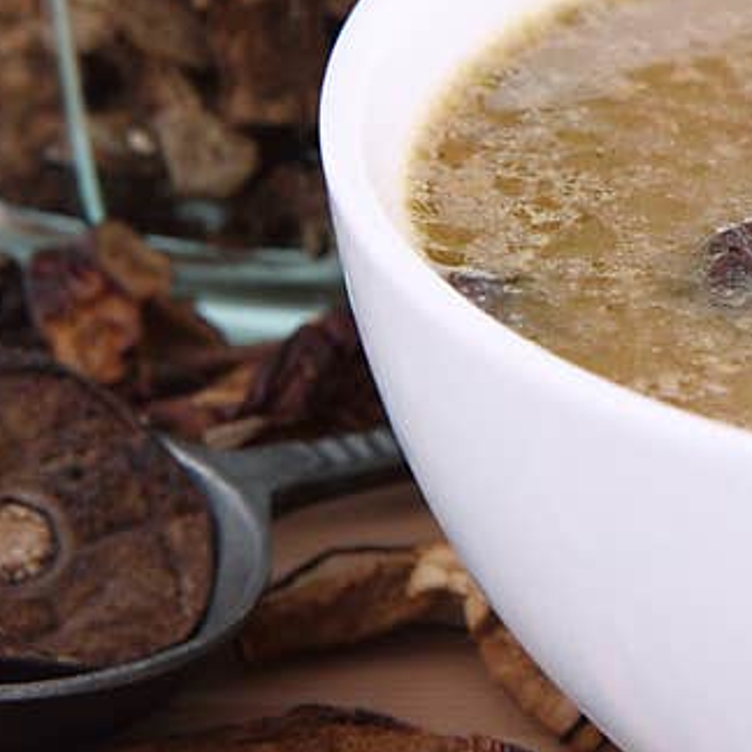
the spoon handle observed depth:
35 centimeters
